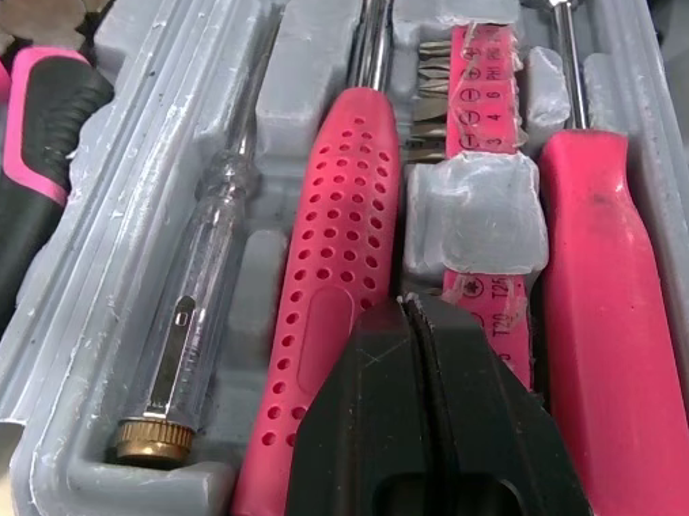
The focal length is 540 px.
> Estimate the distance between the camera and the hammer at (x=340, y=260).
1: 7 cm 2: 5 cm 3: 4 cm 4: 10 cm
4: 10 cm
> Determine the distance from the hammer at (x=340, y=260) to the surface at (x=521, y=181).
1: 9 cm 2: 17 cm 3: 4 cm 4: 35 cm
3: 4 cm
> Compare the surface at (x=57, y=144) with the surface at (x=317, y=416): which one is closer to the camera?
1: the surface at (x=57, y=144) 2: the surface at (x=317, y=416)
2: the surface at (x=317, y=416)
